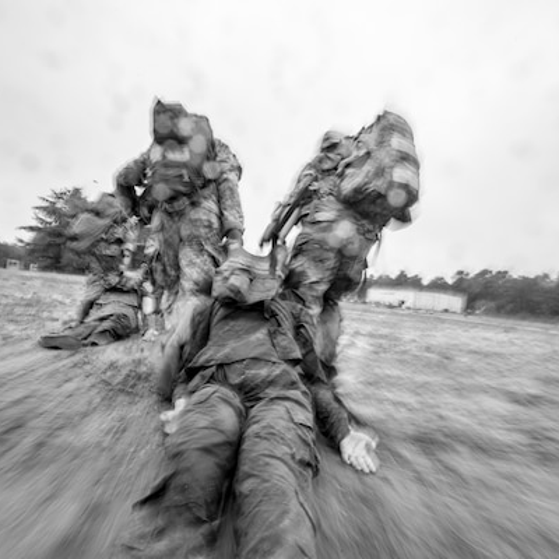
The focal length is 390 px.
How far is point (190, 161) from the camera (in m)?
2.300
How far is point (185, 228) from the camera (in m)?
2.464
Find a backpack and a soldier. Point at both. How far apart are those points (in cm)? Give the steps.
Backpack: pixel (178, 151), depth ≈ 228.0 cm
Soldier: pixel (185, 207), depth ≈ 244.4 cm
Gap across the image ≈ 29.4 cm
Depth gap = 244.4 − 228.0 = 16.4 cm
Distance = √(gap across the image² + depth gap²) = √(29.4² + 16.4²) = 33.7 cm
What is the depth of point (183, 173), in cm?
229.7
